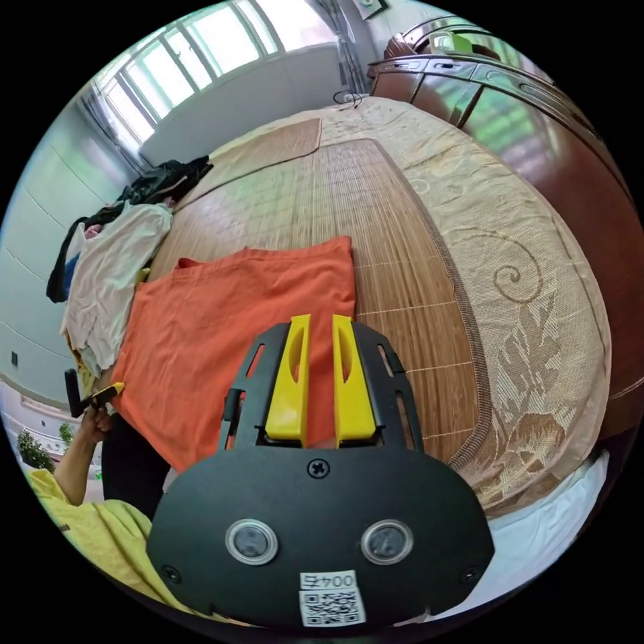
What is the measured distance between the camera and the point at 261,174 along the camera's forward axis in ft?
1.49

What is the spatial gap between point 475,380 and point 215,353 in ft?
1.11

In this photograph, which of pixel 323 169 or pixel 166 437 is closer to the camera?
pixel 166 437

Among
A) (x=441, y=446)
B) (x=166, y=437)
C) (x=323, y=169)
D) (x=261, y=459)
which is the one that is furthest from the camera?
(x=323, y=169)

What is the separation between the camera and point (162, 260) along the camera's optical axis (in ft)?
1.50

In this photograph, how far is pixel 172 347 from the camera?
282mm

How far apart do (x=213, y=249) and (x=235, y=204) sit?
169mm

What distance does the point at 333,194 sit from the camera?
324 millimetres

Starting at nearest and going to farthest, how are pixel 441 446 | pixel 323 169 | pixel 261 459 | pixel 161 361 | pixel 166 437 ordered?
pixel 261 459 < pixel 441 446 < pixel 166 437 < pixel 161 361 < pixel 323 169

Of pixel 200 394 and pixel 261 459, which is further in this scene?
pixel 200 394

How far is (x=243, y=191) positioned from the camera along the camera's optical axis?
43.8 centimetres

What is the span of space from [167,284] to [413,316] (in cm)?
51.1

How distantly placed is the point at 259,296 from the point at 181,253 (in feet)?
1.21

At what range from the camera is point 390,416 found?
0.06 meters

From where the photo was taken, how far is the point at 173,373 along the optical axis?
0.26m

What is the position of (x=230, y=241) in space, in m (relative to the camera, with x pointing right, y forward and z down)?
(-0.193, 0.357, -0.186)

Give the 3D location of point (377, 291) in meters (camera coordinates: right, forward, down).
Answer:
(0.072, 0.226, -0.046)

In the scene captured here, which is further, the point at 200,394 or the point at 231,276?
the point at 231,276

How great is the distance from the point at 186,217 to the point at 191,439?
701 mm

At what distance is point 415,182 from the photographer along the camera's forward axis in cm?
27.1

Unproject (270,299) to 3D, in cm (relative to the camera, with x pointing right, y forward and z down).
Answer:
(-7.1, 26.0, -4.0)

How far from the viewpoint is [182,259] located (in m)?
0.35

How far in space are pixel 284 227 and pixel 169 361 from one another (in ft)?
1.07
